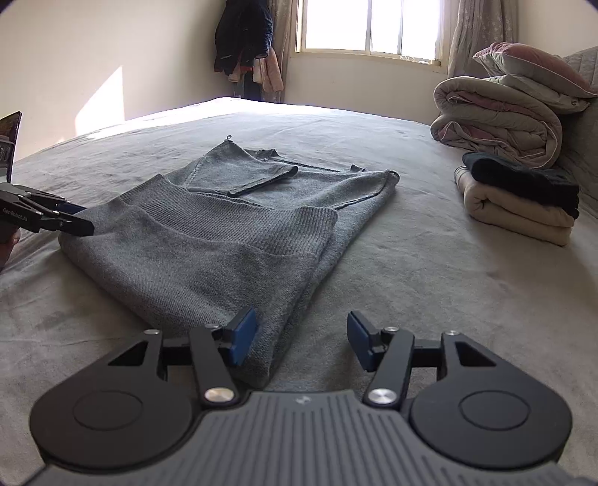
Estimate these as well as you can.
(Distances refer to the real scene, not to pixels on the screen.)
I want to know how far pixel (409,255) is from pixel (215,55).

280.6 cm.

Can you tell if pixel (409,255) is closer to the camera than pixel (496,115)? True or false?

True.

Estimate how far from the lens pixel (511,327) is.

16.5 cm.

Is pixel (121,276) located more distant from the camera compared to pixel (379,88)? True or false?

False.

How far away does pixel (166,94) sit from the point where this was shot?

186.9 cm.

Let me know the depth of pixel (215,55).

212.4 cm.

